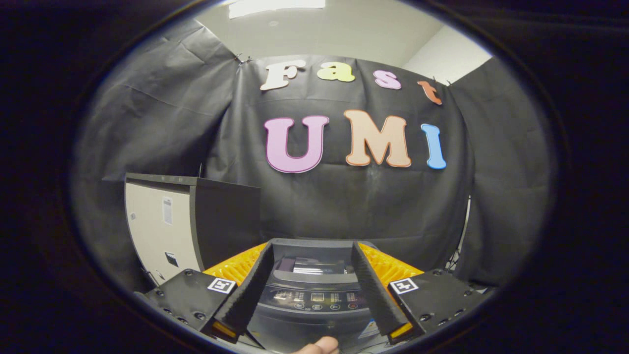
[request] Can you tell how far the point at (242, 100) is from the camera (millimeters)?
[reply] Approximately 738 millimeters.
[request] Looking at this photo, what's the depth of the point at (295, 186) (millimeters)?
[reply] That's 701 millimeters.
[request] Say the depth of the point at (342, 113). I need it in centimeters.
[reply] Depth: 69.7 centimeters.
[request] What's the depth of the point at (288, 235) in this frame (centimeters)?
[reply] I'd estimate 68.7 centimeters.
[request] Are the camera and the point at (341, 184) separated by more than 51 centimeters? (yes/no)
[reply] yes
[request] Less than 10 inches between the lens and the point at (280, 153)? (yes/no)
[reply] no
